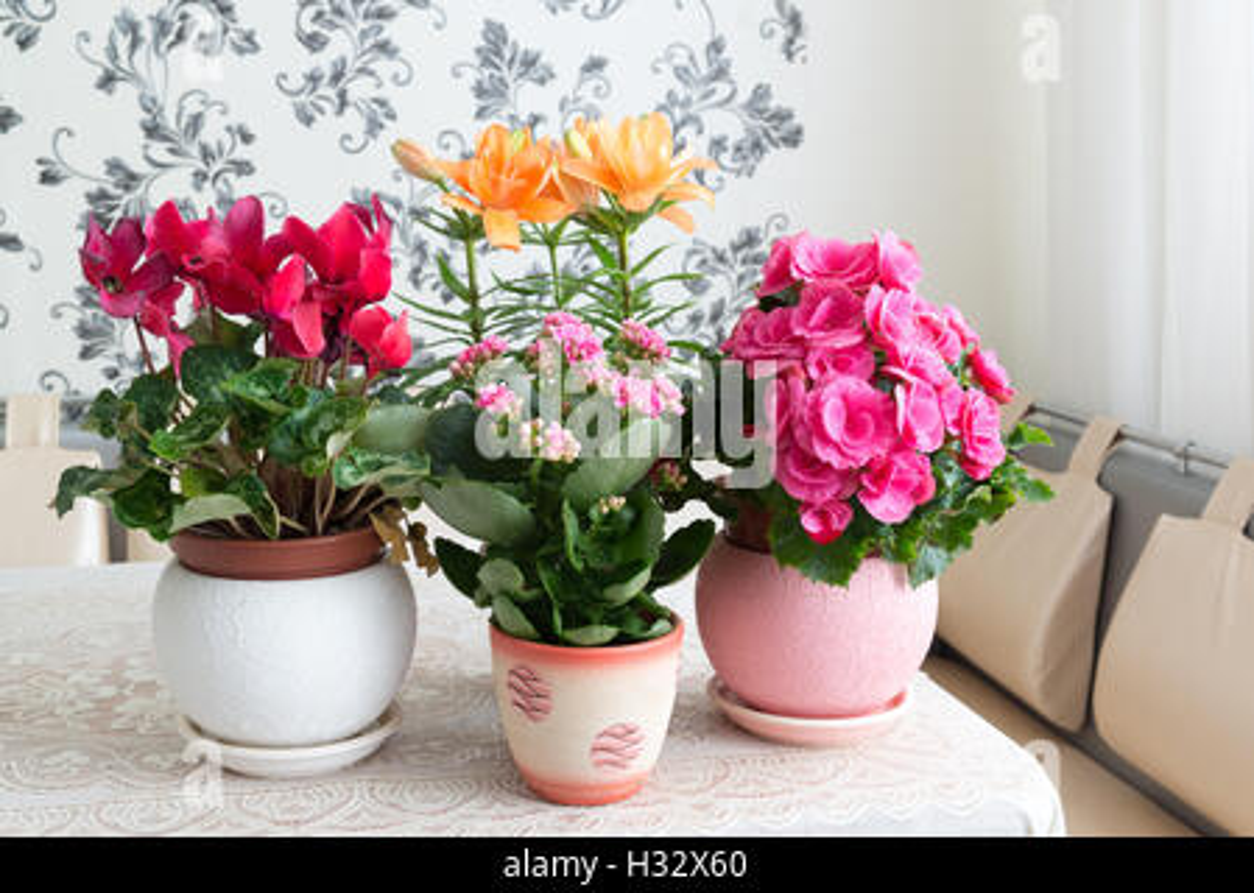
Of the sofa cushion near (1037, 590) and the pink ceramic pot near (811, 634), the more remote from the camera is the sofa cushion.
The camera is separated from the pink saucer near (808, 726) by 1.32 metres.
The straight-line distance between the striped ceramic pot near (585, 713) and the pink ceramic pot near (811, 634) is 0.19 metres.
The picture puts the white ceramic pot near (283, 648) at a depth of 1.24 metres.
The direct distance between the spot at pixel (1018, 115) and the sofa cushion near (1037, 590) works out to 0.91 metres.
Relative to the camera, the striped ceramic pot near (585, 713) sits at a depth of 1.21 metres.
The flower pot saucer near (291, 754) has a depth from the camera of 1.26 metres.
